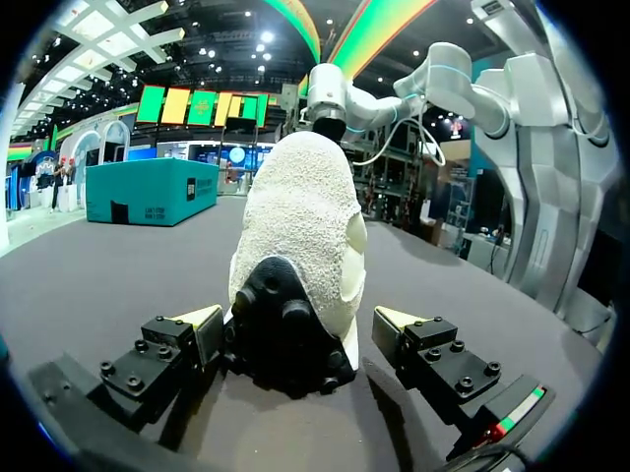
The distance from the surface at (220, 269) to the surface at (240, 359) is 15.3 centimeters.
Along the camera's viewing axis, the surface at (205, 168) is 52.2 centimeters out.
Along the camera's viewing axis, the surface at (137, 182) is 31.5 centimeters out.
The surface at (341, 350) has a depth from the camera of 8.7 centimeters.
